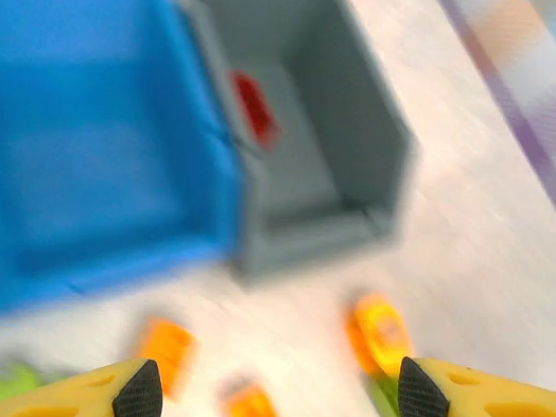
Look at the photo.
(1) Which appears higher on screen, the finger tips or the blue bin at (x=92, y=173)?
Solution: the blue bin at (x=92, y=173)
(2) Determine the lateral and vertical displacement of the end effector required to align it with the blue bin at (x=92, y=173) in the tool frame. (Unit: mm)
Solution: left 154 millimetres, then down 43 millimetres
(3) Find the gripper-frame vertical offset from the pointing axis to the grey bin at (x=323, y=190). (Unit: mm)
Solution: down 86 millimetres
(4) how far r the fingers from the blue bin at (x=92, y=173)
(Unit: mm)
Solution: 310 millimetres
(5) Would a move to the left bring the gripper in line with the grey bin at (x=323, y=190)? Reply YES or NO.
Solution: NO
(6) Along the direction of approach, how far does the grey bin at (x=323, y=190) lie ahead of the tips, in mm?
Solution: 332 millimetres
